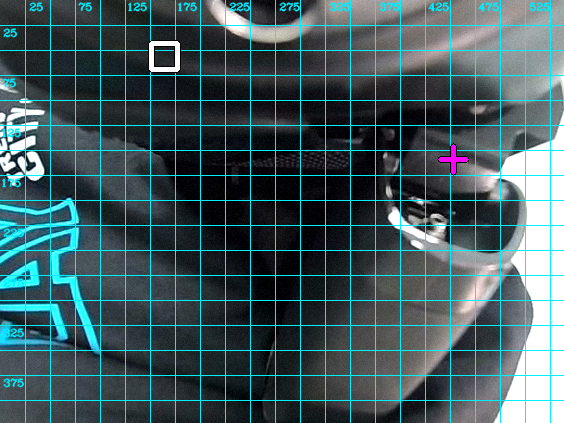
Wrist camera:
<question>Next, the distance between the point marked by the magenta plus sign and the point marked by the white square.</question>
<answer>Around 5.4 cm</answer>
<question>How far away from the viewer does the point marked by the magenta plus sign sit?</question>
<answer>Around 6.4 cm</answer>
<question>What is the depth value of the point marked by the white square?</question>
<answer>Around 4.9 cm</answer>
